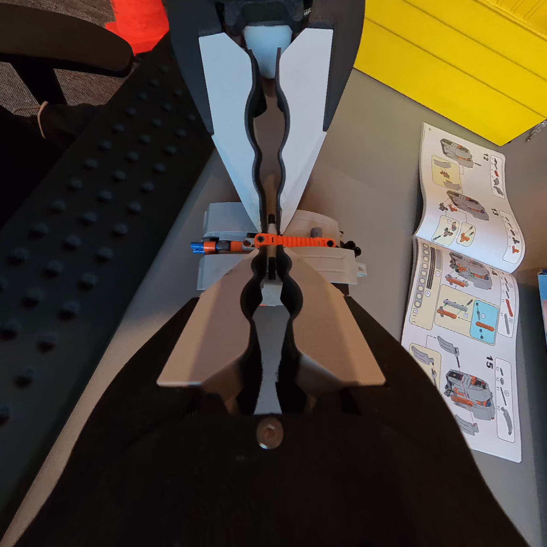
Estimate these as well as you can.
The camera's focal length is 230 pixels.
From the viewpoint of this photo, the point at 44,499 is 14.2 cm away.
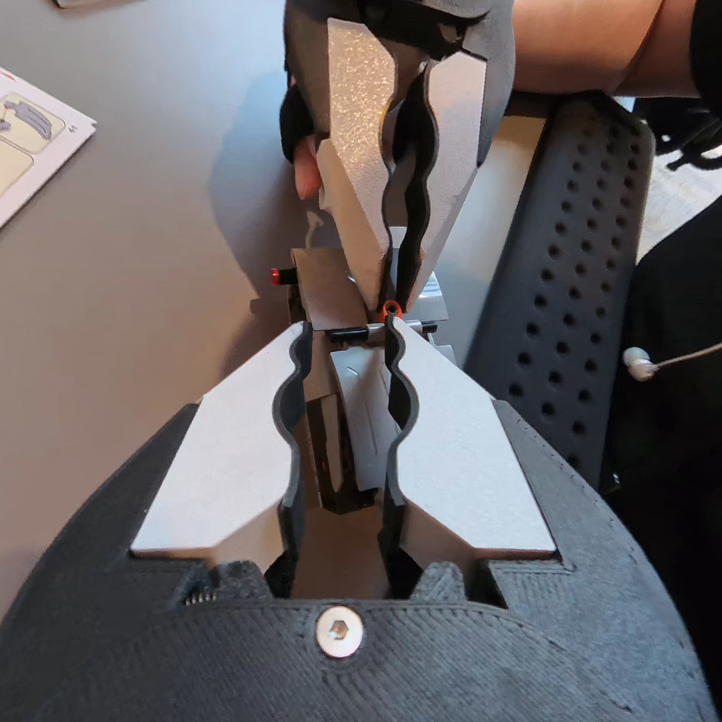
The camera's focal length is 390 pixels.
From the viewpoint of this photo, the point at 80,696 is 4.4 cm away.
